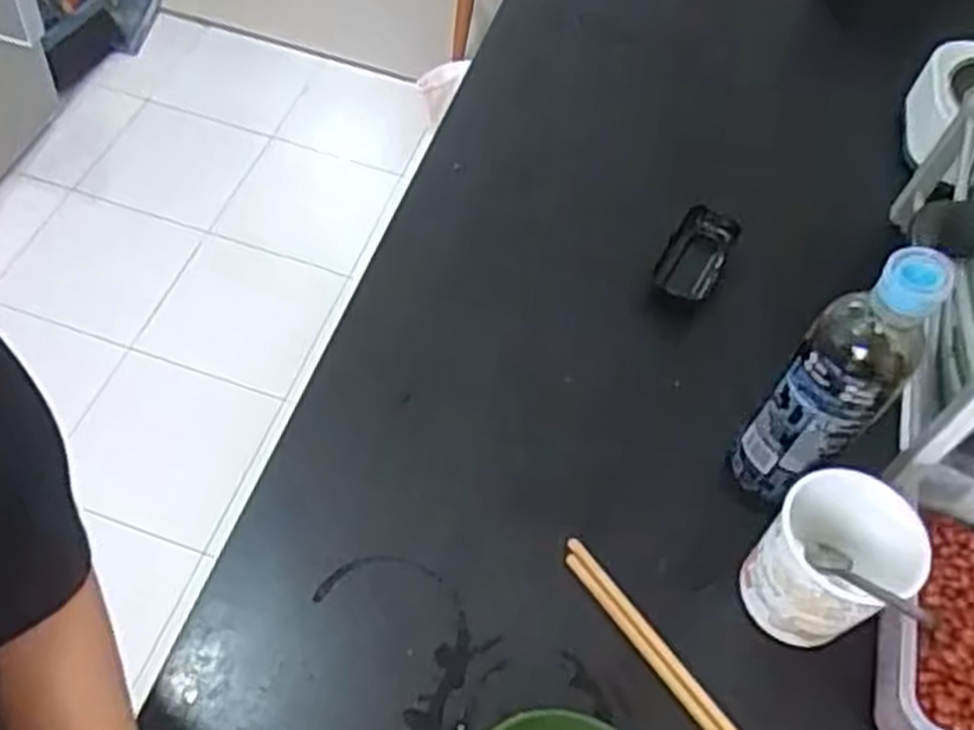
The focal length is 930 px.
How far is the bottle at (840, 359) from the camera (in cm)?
58.5
